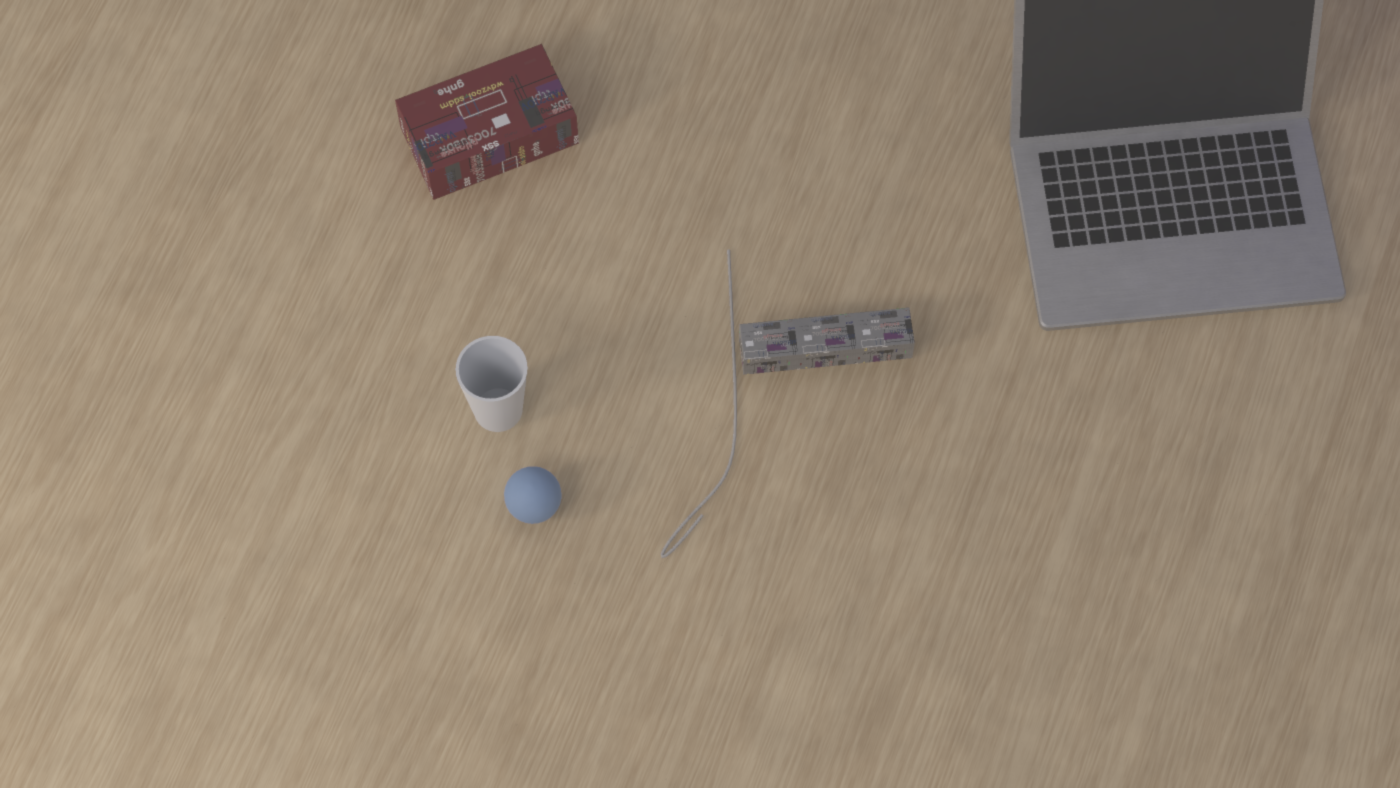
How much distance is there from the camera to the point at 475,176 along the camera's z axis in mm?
3017

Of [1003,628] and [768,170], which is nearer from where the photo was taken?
[1003,628]

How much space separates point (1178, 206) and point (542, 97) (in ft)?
2.197

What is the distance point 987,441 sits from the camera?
2.918 m

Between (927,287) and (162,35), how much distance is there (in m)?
0.863

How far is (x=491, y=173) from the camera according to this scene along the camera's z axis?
302.6 cm

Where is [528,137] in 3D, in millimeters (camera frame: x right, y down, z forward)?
(-177, -265, 2991)

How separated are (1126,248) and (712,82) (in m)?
0.472

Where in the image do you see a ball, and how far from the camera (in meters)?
[532,495], 2.837 meters

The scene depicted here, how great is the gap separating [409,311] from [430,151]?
6.53 inches

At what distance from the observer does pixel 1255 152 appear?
3.033 meters

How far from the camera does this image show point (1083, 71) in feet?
9.775

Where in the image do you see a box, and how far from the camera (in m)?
(826,341), 2.918 m

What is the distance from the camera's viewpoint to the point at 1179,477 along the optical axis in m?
2.903

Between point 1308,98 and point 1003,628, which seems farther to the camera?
point 1308,98

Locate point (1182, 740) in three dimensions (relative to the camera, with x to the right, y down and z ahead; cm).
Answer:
(46.6, 33.5, 279.7)

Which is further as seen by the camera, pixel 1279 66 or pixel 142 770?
pixel 1279 66

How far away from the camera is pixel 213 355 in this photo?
2955mm

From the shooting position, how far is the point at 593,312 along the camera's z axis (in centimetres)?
297.4
